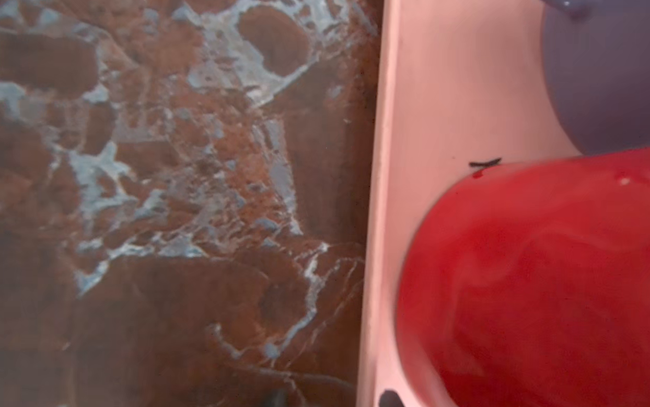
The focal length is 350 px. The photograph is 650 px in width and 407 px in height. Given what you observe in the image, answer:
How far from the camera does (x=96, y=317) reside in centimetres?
8.7

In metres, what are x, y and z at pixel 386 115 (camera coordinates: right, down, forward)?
(0.018, -0.024, 0.102)

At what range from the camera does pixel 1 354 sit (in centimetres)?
8.1

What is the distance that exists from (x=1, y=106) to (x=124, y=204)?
32mm

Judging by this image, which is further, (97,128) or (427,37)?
(427,37)

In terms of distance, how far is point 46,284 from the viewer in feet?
0.275

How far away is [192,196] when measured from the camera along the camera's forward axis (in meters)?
0.093

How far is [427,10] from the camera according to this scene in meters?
0.112

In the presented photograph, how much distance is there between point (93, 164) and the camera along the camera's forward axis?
0.087m

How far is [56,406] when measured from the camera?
0.084 m

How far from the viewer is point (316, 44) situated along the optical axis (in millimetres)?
104

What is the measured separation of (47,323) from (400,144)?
10.1cm

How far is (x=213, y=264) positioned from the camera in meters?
0.094

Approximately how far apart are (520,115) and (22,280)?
0.149 m

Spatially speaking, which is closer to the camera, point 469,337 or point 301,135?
point 469,337

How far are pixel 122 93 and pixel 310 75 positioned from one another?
0.160 feet

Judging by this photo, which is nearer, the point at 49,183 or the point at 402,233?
the point at 49,183

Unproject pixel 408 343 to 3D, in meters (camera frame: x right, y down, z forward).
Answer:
(0.024, 0.037, 0.099)

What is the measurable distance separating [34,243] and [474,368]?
103mm

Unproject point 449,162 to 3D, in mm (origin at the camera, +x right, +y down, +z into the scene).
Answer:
(40, -12, 113)
